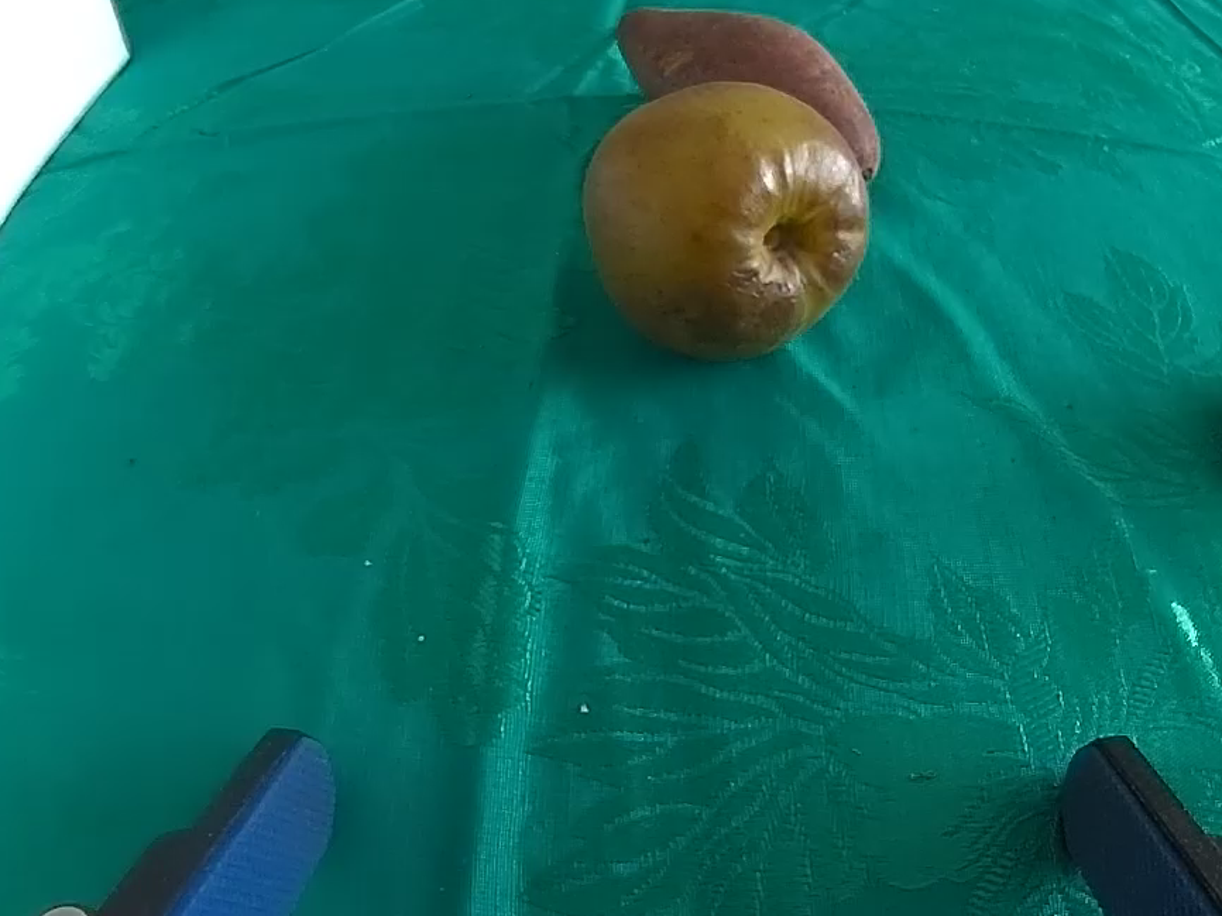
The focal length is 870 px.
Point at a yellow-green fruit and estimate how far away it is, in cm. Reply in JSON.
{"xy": [724, 208], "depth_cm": 12.4}
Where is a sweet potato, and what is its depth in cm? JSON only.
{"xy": [678, 48], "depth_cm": 17.4}
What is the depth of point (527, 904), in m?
0.100
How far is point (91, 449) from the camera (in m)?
0.144
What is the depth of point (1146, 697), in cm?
11.6
